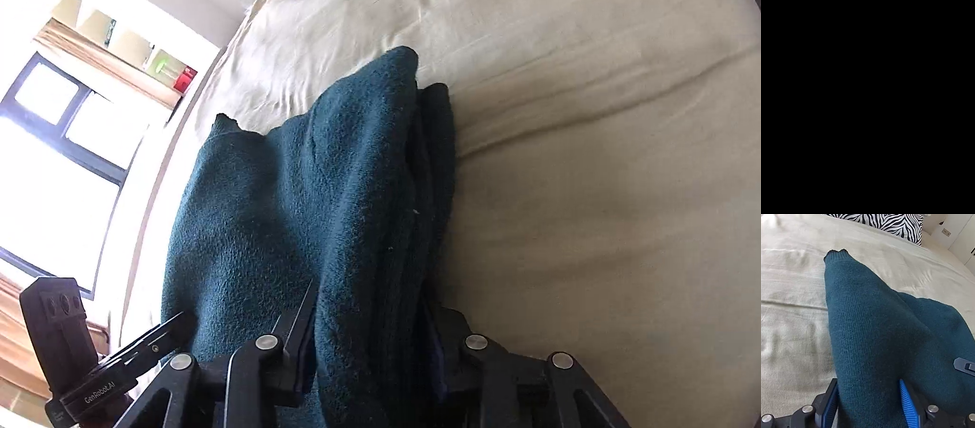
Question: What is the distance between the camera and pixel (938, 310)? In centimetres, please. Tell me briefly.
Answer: Roughly 22 centimeters.

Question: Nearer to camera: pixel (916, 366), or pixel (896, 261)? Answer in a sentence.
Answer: Pixel (916, 366) is closer.

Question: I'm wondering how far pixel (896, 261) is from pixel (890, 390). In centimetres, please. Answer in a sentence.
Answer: It comes to 37 centimeters.

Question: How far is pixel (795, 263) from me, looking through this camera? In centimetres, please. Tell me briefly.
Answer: Approximately 22 centimeters.

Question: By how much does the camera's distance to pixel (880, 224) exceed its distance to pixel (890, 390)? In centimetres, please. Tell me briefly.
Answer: Approximately 59 centimeters.

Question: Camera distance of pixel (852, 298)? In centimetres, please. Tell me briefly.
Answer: About 13 centimeters.

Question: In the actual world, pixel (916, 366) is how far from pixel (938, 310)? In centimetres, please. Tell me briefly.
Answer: Roughly 14 centimeters.

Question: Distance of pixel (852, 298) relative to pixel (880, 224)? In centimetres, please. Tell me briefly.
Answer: 77 centimeters or so.

